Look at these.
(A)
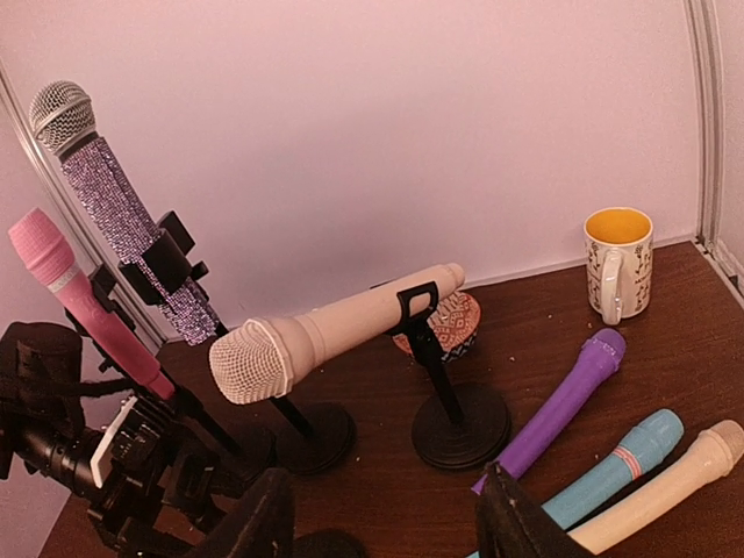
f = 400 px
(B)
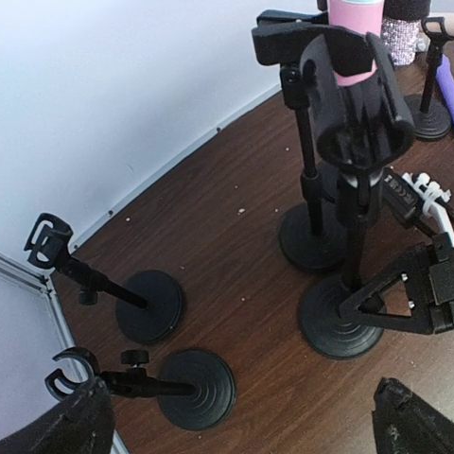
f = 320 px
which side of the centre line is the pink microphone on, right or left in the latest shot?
Right

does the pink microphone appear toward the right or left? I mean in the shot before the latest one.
Left

